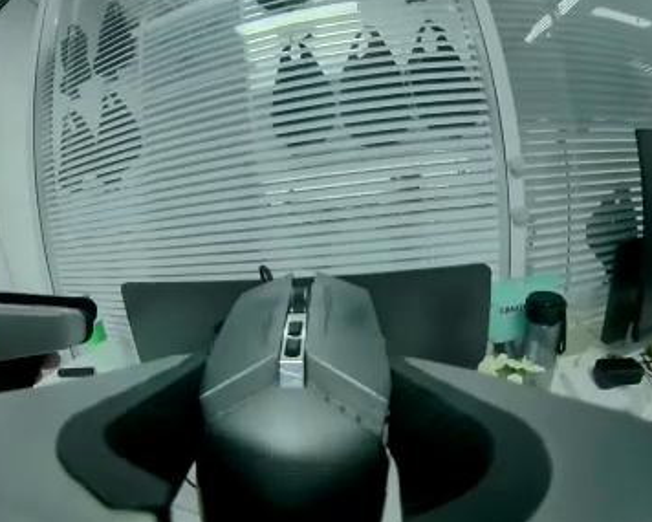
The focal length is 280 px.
Next: the spot at pixel (195, 185) or the spot at pixel (244, 416), which is closer to the camera? Reply in plain English. Depth-wise, of the spot at pixel (195, 185) and the spot at pixel (244, 416), the nearer is the spot at pixel (244, 416).
Estimate how far from the lens the spot at pixel (200, 140) is. In centimetres, please. Reply in plain English. The spot at pixel (200, 140) is at a depth of 54.4 cm.
what depth is the spot at pixel (339, 242) at
In centimetres, please. Reply in plain English. The camera sees the spot at pixel (339, 242) at a depth of 54.8 cm.
Would the spot at pixel (116, 52) be more than 20 cm from the camera in this shot? yes
Judge whether the spot at pixel (127, 204) lies more than 31 cm away from the camera. yes
how far is it the spot at pixel (127, 204) to the spot at pixel (116, 52)
In centimetres, please. Reply in plain English. The distance separating the spot at pixel (127, 204) and the spot at pixel (116, 52) is roughly 45.1 cm.
How far would I have to move to get from the spot at pixel (281, 187) to the spot at pixel (195, 185) in a straight line? In centimetres, please. Reply in plain English. Measured in 3D, the distance from the spot at pixel (281, 187) to the spot at pixel (195, 185) is 20.6 cm.
